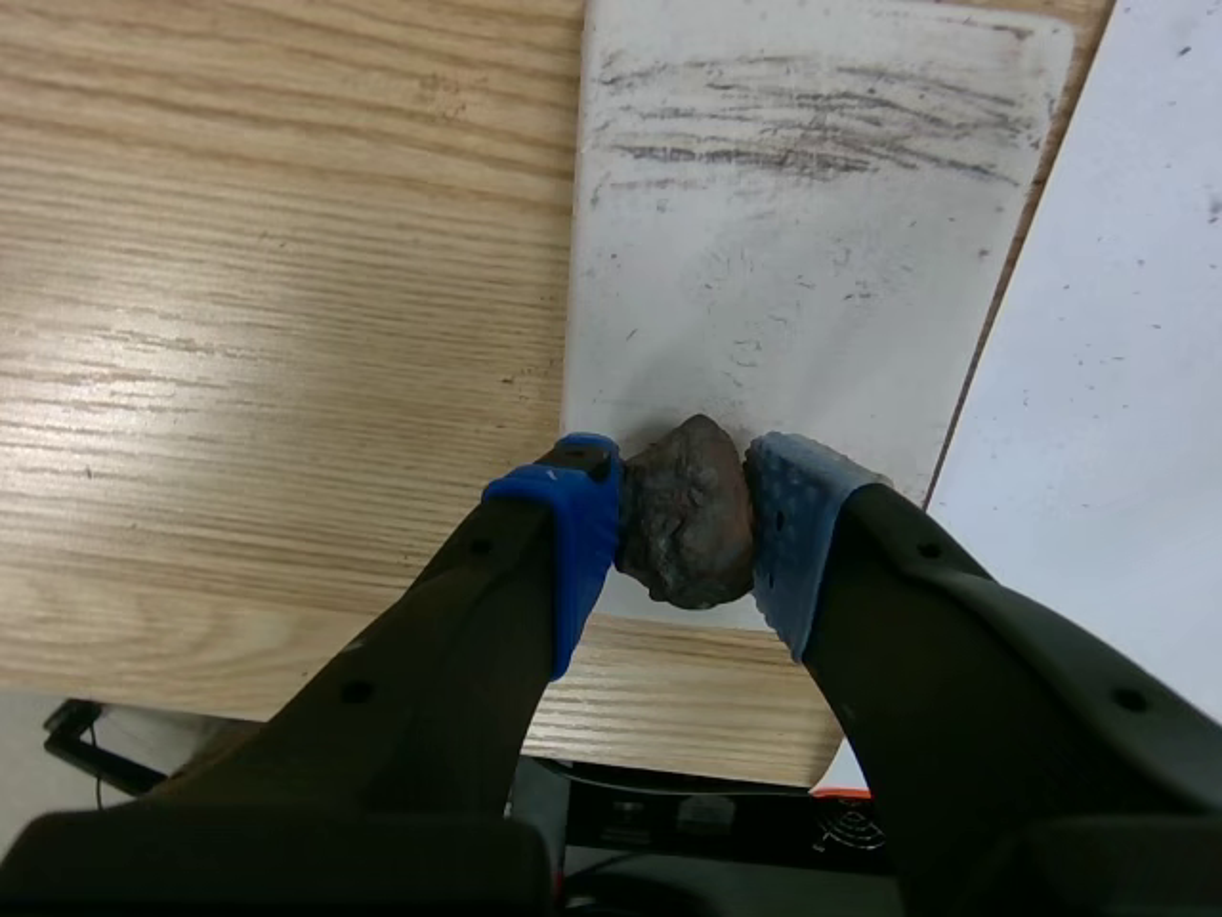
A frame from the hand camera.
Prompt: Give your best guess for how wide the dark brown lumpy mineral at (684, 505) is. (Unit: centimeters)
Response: About 2.3 cm, judging by the image.

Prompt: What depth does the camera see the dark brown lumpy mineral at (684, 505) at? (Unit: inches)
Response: 5.0 in from the camera.

